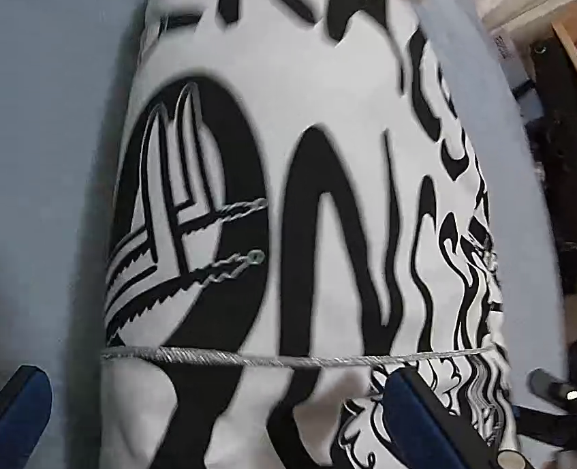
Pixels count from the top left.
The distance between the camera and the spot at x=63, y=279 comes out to 132 mm.
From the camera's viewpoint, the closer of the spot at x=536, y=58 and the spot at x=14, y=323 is the spot at x=14, y=323.
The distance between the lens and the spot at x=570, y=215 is 1035 mm.
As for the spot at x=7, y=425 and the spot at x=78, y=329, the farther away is the spot at x=78, y=329.
